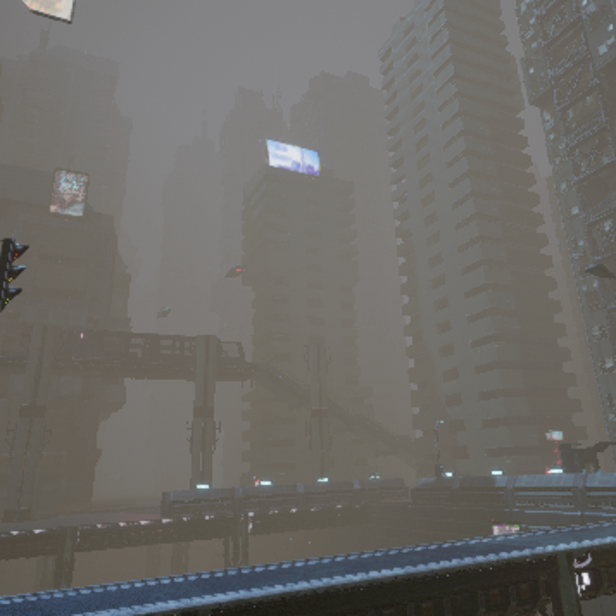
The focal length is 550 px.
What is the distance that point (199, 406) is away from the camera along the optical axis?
2435 inches

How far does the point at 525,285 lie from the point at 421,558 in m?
53.8

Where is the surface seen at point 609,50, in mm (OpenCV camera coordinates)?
(27313, -23304, 46382)

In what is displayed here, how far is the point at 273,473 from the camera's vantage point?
7721 centimetres

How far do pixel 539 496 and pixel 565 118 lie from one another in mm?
35346

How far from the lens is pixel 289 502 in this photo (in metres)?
51.9

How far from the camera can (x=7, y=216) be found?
7553cm

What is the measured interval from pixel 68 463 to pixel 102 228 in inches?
1195

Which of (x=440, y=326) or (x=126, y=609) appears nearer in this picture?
(x=126, y=609)

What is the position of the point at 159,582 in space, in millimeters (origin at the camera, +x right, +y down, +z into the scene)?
(-4264, 7888, 17262)

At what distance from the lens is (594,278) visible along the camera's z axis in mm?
48305

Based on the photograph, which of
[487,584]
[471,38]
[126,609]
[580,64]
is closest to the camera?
[126,609]

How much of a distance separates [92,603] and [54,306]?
59918mm

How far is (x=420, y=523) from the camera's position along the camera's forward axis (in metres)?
48.3

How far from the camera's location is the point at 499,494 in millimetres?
41098

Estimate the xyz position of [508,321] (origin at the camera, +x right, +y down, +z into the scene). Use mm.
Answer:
(23165, 1286, 62693)

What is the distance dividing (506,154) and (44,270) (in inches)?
2440

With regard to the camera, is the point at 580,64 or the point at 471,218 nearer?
the point at 580,64

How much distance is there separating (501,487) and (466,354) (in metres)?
26.0

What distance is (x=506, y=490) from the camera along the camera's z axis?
132 feet

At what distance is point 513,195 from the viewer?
69280 mm

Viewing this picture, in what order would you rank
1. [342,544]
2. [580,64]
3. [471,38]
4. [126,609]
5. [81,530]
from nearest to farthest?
[126,609], [81,530], [580,64], [342,544], [471,38]

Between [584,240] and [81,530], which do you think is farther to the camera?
[584,240]
